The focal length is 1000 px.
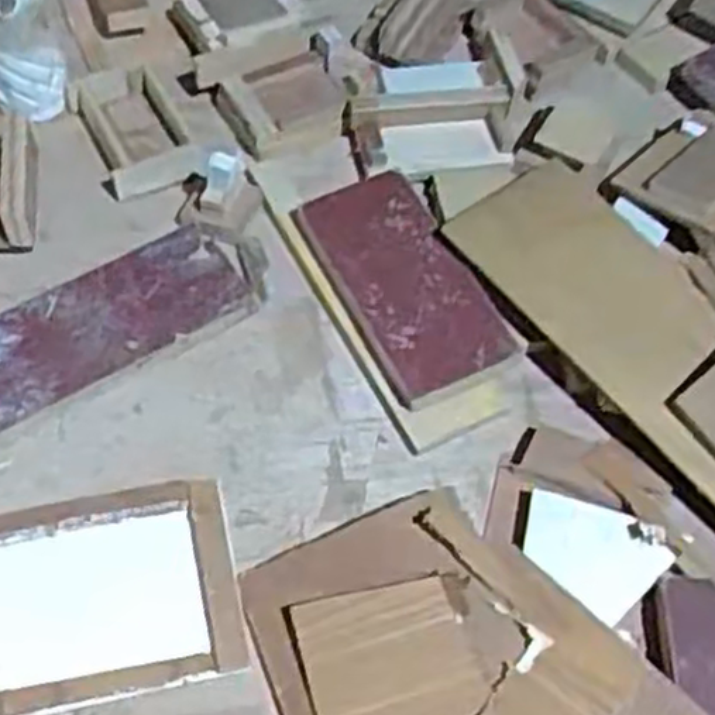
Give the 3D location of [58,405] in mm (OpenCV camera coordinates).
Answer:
(-214, 34, 706)

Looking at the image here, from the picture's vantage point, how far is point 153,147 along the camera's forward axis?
0.856 metres

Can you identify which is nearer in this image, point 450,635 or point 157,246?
point 450,635

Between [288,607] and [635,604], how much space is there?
226 mm

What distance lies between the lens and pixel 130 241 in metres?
0.804

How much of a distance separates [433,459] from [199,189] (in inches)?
11.58

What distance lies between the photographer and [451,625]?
612 millimetres

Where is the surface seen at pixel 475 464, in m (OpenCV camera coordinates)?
(0.084, 0.076, 0.708)

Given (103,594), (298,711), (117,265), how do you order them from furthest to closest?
(117,265) > (103,594) > (298,711)

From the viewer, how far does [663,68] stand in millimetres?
904

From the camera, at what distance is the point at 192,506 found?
0.659 m

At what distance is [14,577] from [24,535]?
0.031 metres

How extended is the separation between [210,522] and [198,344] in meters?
0.143

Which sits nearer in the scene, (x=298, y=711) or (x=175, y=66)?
(x=298, y=711)

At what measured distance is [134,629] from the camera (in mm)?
672

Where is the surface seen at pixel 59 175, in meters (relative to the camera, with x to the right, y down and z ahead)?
(-0.254, -0.155, 0.848)

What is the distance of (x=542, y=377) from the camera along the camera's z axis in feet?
2.467

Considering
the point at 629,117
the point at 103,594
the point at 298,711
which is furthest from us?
the point at 629,117

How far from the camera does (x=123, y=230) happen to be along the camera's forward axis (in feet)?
2.665

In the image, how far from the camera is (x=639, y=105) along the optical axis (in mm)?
880

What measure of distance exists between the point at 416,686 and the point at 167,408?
10.38 inches

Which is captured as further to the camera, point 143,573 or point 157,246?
point 157,246

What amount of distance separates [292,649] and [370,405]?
19.9cm
